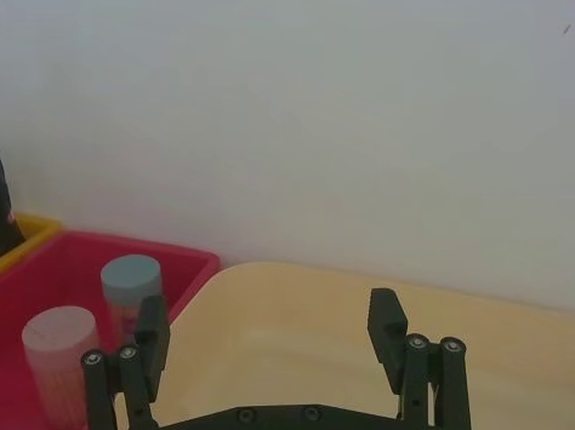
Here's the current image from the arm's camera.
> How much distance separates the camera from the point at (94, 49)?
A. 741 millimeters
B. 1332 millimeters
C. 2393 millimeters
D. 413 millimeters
D
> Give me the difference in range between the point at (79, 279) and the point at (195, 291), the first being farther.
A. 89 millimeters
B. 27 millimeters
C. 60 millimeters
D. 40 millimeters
A
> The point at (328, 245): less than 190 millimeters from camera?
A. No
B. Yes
A
